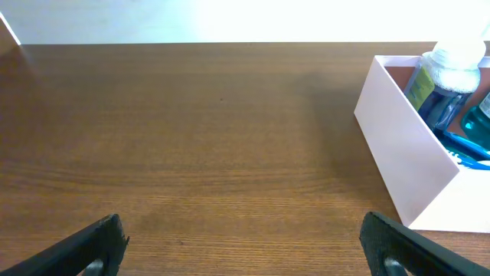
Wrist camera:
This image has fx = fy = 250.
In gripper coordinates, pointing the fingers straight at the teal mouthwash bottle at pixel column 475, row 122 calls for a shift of 0.308 metres right and 0.053 metres down.
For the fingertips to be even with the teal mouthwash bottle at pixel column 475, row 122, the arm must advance 0.237 metres.
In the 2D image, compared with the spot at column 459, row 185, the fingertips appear lower.
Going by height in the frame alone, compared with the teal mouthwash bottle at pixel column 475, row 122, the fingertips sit lower.
